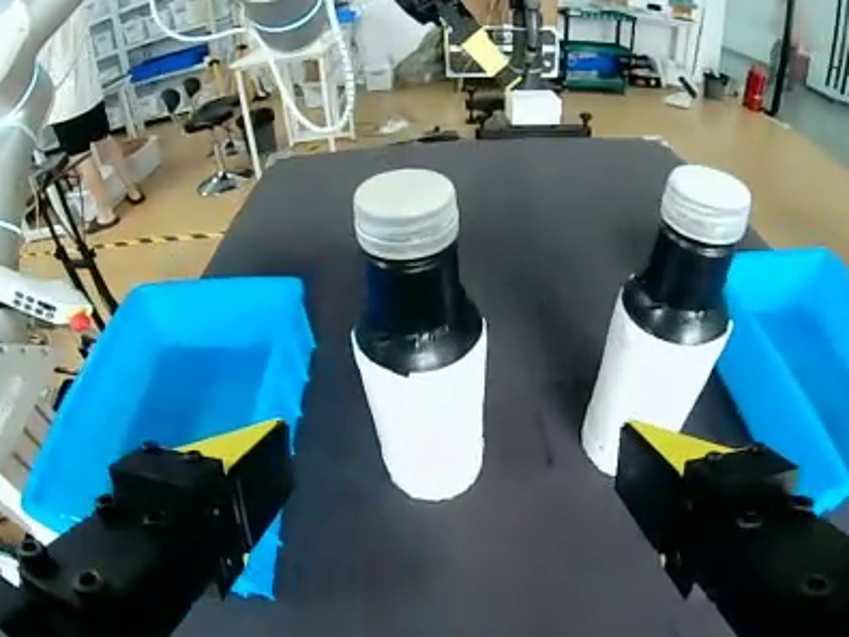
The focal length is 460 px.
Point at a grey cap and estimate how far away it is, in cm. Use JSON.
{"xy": [406, 219], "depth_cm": 15.6}
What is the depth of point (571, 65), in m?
3.681
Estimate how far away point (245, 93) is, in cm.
201.5
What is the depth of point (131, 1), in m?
2.703
